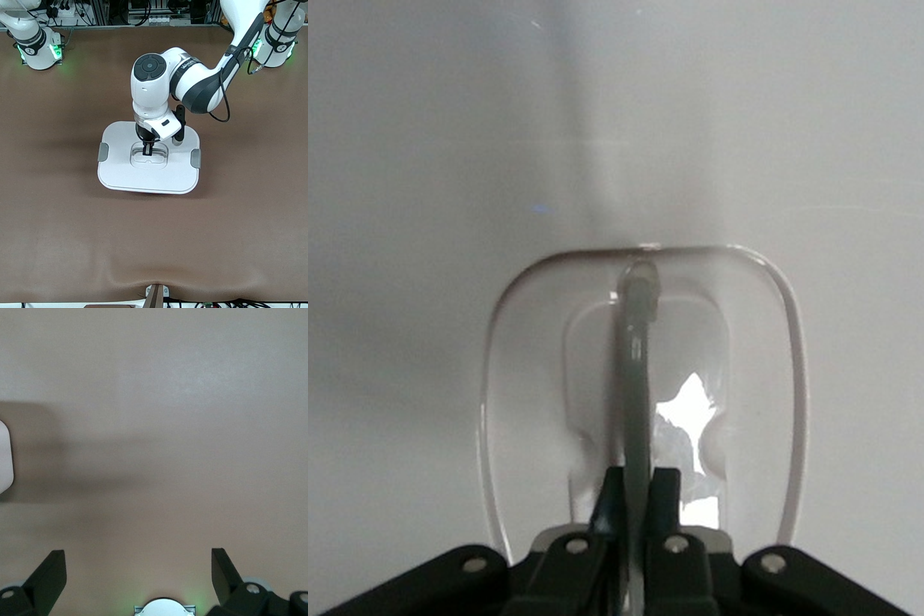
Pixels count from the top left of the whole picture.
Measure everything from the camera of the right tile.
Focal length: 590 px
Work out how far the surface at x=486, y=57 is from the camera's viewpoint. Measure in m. 0.192 m
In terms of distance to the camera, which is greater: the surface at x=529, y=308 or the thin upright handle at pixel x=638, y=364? The surface at x=529, y=308
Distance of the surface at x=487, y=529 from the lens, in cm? 22.8 cm
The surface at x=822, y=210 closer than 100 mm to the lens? No
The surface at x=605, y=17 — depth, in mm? 192 mm
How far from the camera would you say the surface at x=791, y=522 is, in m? 0.242 m
